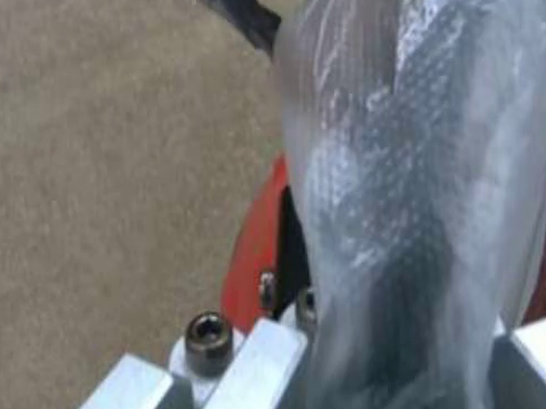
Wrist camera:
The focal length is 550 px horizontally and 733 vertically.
From the lens, the surface at (491,17) is about 9.0 centimetres away.
From the lens, the liner @ (430,106) is about 9.1 centimetres away.
From the lens, the surface at (405,402) is about 8.9 centimetres away.
From the lens, the surface at (476,389) is about 8.8 centimetres away.
